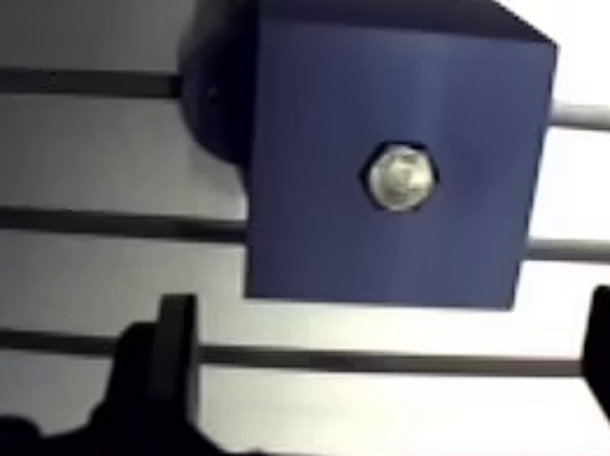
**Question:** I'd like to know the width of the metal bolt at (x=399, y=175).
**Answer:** Probably around 1.8 cm.

